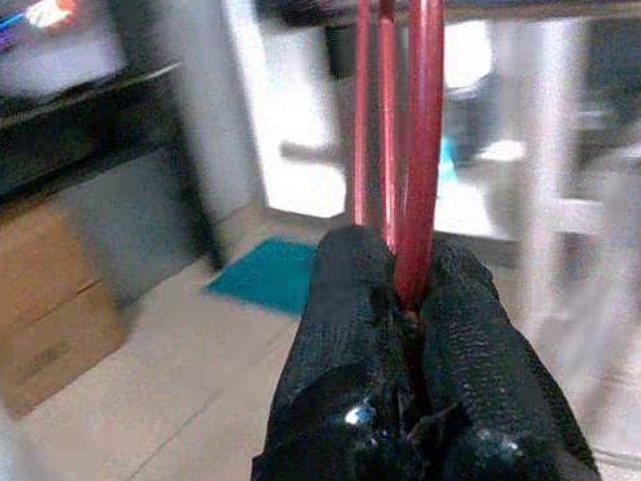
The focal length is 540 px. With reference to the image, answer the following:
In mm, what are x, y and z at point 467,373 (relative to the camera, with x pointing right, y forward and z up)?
(17, 60, -15)

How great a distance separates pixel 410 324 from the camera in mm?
71

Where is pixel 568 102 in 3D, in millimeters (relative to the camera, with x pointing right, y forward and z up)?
(394, 808, 219)

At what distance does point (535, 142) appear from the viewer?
851 mm

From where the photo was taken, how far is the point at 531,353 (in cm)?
6.6

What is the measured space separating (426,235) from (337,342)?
1.9cm

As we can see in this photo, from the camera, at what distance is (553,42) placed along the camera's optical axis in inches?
31.09

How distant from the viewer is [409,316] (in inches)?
2.86

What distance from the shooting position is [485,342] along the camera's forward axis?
63 mm

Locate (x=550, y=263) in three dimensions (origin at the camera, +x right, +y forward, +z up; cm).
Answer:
(40.7, 92.0, -4.1)

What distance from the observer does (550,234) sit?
2.950 feet

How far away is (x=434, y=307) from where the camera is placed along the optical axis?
0.070 m

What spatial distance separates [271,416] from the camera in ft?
0.208
